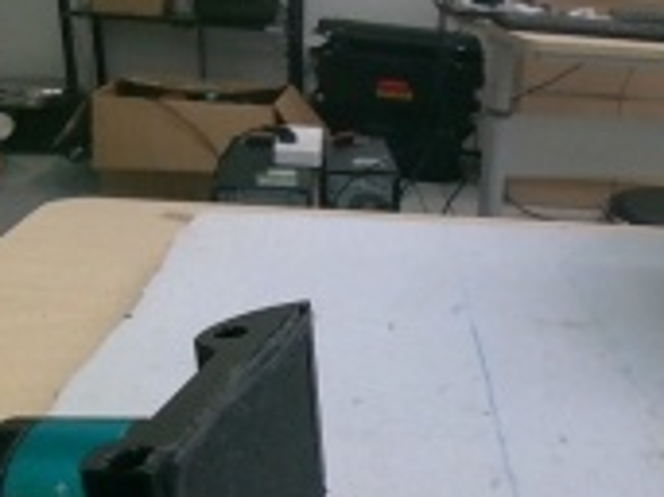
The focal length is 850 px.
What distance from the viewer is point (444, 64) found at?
2664mm

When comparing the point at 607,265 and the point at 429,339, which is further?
the point at 607,265

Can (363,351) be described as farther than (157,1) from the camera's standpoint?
No

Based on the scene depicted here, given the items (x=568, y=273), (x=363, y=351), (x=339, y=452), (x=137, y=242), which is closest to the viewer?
(x=339, y=452)

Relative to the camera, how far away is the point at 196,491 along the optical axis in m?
0.072

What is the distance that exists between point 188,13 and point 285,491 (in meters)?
3.127

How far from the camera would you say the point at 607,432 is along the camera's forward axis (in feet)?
0.849

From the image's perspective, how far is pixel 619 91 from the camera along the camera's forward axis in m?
2.390

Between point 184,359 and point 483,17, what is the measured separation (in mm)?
1441

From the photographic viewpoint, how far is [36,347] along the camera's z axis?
364 mm

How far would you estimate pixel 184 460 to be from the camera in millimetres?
70

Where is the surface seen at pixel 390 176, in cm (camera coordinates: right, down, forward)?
(12.5, -14.5, 175.3)

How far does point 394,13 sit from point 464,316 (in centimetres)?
294.6

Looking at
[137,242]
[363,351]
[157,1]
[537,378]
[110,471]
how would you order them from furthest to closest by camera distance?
1. [157,1]
2. [137,242]
3. [363,351]
4. [537,378]
5. [110,471]

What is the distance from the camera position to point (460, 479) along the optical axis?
238mm

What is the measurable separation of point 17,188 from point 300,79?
37.81 inches

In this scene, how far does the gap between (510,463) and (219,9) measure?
116.21 inches

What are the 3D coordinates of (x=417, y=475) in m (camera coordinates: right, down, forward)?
(0.025, 0.065, 0.240)

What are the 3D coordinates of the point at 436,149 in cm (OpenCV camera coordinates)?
(34.6, -32.0, 275.6)

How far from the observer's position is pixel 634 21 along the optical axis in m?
1.686

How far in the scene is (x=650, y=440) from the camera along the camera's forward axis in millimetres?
253

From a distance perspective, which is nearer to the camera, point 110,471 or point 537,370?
point 110,471

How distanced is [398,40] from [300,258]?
2.394 meters
